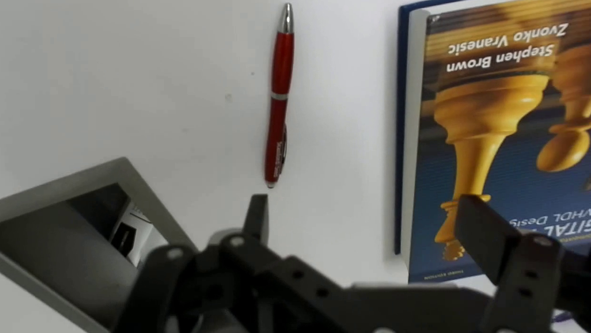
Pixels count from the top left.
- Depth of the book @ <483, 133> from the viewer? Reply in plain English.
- About 234mm from the camera.
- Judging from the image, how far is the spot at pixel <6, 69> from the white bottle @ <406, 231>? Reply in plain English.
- I can't see the white bottle here.
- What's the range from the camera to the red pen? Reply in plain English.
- It's about 242mm away.
